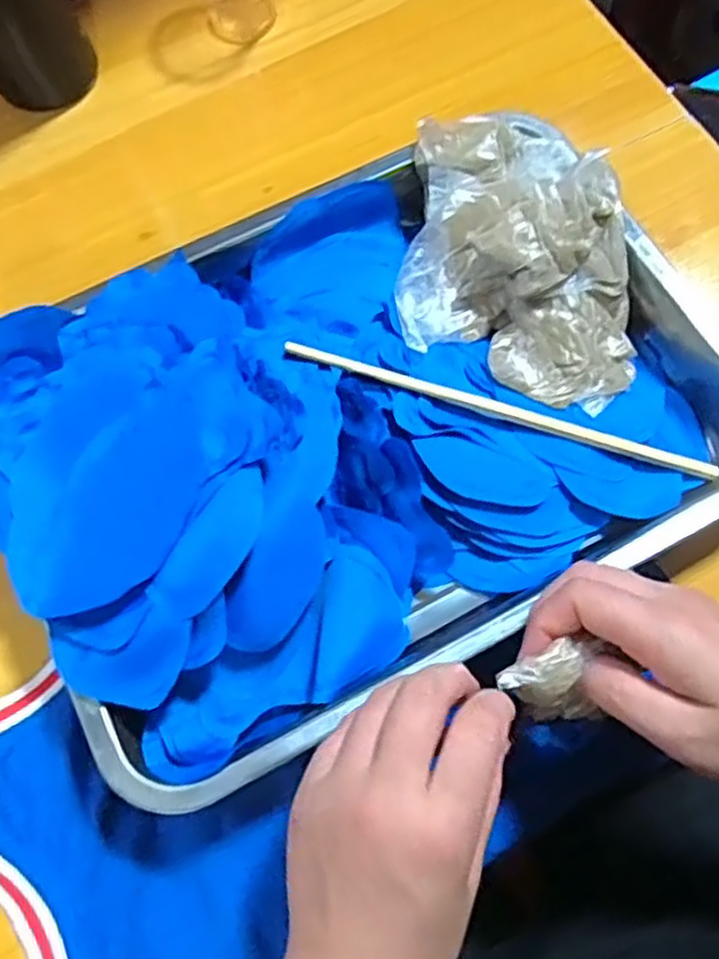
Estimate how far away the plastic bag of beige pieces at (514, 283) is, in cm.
41.1
